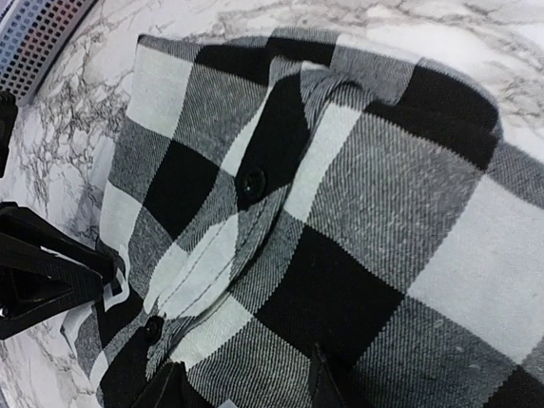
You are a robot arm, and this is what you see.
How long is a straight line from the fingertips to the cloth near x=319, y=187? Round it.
About 6 centimetres
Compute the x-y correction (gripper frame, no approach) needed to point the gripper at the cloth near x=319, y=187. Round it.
2 centimetres to the right / 5 centimetres up
